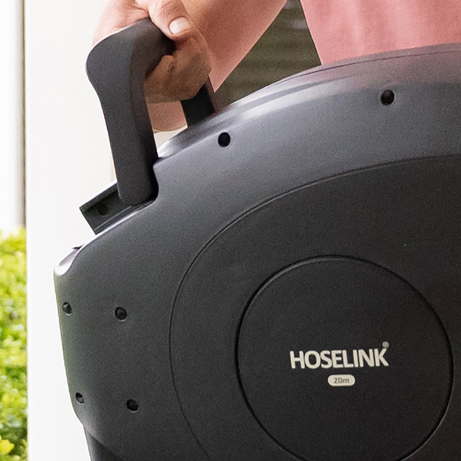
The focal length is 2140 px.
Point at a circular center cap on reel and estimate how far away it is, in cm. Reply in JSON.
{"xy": [343, 364], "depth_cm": 132.7}
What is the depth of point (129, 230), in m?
1.366
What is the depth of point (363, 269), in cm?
131.4
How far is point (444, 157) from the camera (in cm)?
129.5
